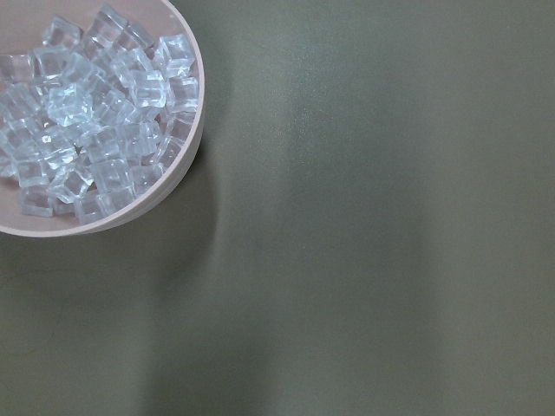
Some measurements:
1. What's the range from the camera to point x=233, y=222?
around 351mm
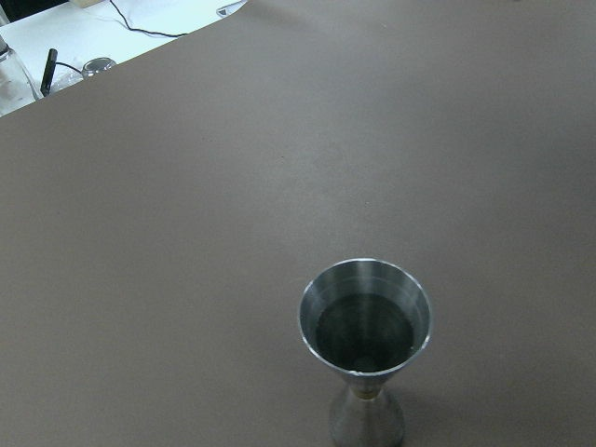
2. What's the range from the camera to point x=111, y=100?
around 514mm
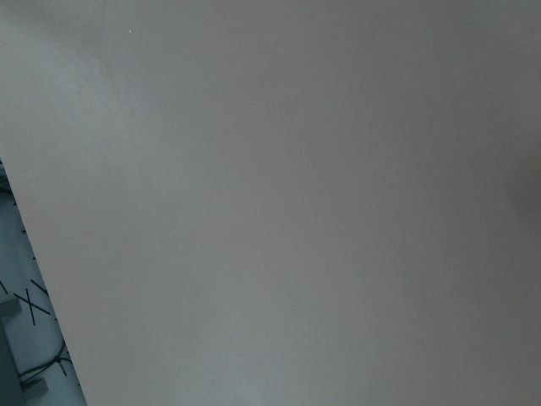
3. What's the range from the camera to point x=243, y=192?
around 438mm
